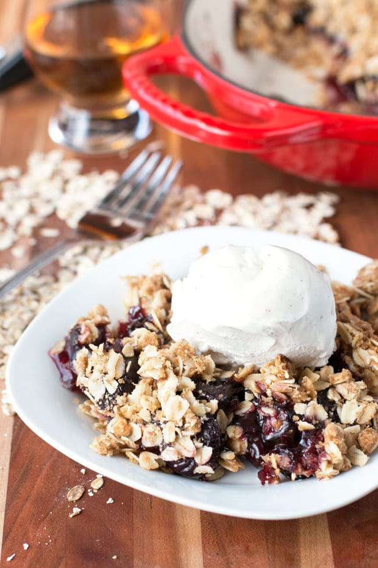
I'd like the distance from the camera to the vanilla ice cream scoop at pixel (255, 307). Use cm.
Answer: 37.0 centimeters
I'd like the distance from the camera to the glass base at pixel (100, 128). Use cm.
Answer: 56.5 centimeters
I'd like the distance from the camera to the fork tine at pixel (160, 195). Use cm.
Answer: 50.6 centimeters
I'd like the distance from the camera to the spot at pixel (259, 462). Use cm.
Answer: 36.7 centimeters
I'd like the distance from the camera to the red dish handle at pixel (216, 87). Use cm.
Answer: 47.5 centimeters
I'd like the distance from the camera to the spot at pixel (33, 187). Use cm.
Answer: 53.2 centimeters
